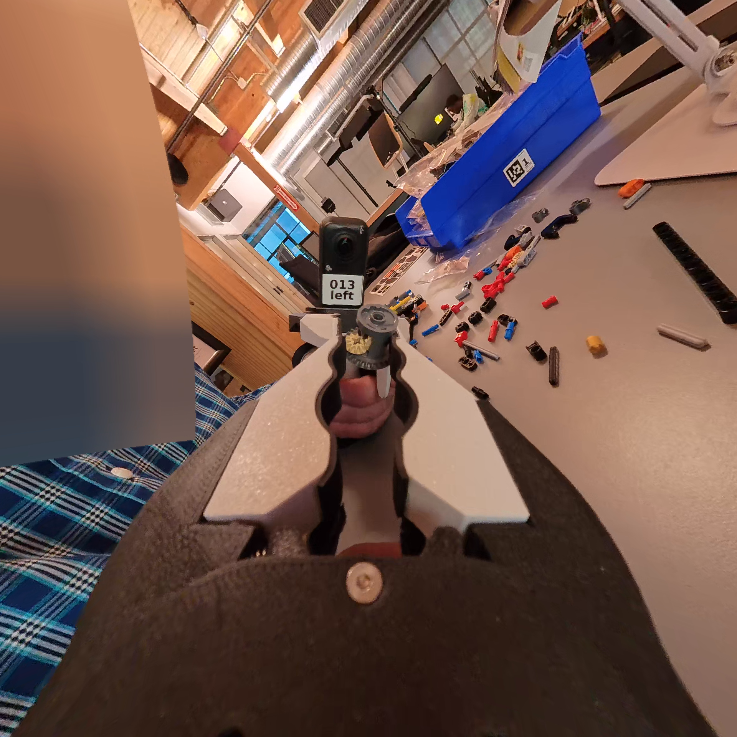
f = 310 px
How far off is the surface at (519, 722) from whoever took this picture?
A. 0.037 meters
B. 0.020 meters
A.
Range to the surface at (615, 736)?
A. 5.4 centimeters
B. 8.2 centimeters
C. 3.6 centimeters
C.
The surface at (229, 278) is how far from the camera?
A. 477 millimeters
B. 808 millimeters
B.
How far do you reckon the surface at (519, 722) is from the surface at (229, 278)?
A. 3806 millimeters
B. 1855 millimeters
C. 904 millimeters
C.
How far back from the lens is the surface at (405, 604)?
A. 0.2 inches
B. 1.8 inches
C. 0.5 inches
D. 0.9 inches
B.
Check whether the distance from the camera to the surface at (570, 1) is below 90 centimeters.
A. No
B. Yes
A.
